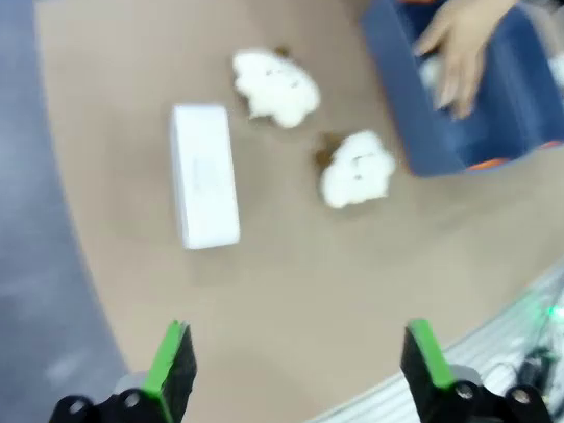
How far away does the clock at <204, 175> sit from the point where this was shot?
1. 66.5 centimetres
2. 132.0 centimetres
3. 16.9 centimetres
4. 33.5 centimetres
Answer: 4. 33.5 centimetres
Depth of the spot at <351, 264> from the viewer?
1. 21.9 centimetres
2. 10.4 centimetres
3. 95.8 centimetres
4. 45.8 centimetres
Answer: 4. 45.8 centimetres
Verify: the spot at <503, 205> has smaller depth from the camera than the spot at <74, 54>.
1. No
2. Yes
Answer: 1. No
